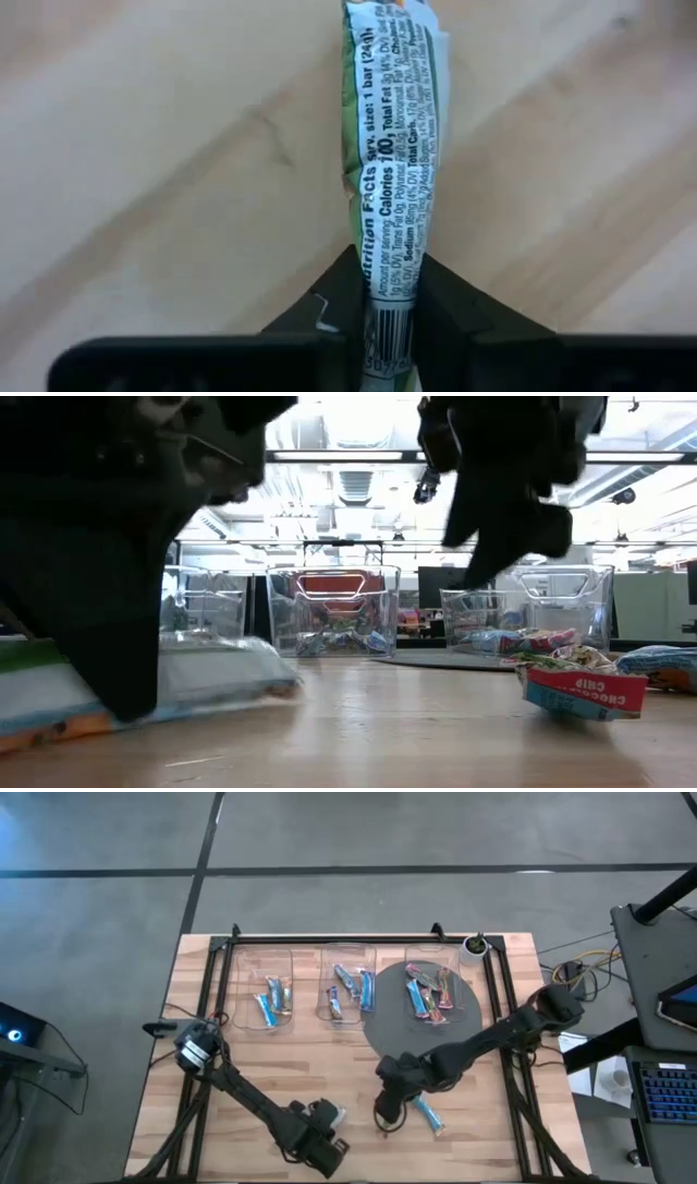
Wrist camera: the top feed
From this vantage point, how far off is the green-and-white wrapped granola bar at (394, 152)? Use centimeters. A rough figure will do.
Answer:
About 8 centimeters
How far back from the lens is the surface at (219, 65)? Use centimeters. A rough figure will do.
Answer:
About 10 centimeters
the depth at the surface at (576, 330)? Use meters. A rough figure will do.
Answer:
About 0.12 meters
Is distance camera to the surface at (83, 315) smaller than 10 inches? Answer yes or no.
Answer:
Yes
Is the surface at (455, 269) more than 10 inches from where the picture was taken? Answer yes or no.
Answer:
No
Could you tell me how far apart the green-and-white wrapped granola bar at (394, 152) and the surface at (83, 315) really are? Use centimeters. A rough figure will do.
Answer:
About 10 centimeters
